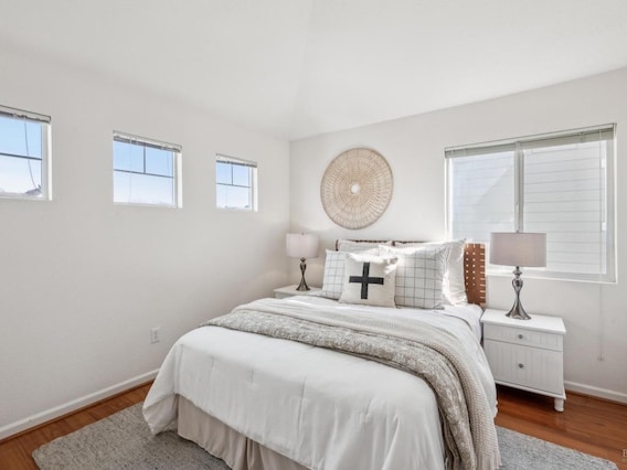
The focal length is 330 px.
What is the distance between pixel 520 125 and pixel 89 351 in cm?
370

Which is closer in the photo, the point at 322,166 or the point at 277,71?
the point at 277,71

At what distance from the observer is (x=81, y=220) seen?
7.64 feet

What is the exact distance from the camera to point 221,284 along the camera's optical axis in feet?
10.9

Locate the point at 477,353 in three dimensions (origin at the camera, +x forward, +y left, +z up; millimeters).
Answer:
(1967, -955, -692)

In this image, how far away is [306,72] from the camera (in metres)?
3.09

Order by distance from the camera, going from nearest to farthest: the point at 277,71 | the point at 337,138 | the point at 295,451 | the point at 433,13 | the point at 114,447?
the point at 295,451 → the point at 114,447 → the point at 433,13 → the point at 277,71 → the point at 337,138

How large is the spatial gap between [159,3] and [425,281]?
102 inches

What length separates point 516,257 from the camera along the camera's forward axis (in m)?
2.36

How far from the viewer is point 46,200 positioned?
217cm

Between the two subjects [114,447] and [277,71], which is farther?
[277,71]

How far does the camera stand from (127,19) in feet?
7.03

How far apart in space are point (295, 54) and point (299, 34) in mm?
215

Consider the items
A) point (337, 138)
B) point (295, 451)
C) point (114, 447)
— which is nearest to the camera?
point (295, 451)

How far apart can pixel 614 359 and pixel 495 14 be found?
2485 millimetres

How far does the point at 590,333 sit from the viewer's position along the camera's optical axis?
8.09ft

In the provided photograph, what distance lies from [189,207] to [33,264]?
3.95 feet

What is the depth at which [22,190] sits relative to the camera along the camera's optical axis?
2129 mm

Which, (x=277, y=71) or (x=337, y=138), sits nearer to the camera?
(x=277, y=71)

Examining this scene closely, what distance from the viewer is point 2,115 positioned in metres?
2.03

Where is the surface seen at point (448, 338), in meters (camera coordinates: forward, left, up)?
(1.77, -0.71, -0.54)

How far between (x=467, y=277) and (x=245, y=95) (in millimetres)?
2572

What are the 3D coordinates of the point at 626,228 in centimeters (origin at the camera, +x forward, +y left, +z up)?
(235, -216, 4)
